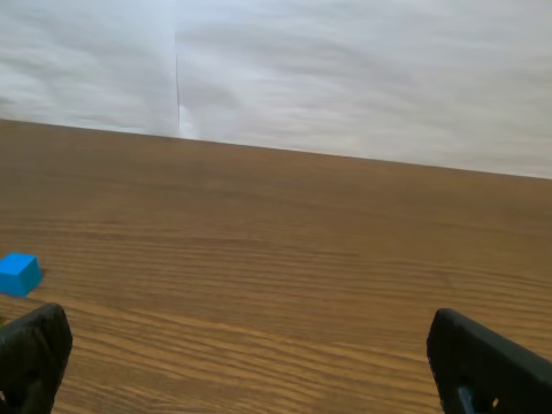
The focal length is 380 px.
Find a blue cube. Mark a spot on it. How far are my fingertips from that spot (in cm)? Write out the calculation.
Where the fingertips would meet: pixel (247, 326), depth: about 9.9 cm
Blue cube: pixel (16, 274), depth: about 31.9 cm
Ahead = object depth - fingertip depth = 31.9 - 9.9 = 22.0 cm
Right of the fingertips: about -19.7 cm
Down from the fingertips: about 2.4 cm
Total distance = sqrt(ahead^2 + right^2 + down^2) = sqrt(22.0^2 + (-19.7)^2 + 2.4^2) = 29.6 cm
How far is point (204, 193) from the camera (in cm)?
50.1
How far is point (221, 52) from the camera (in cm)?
57.0
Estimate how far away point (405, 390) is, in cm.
27.3
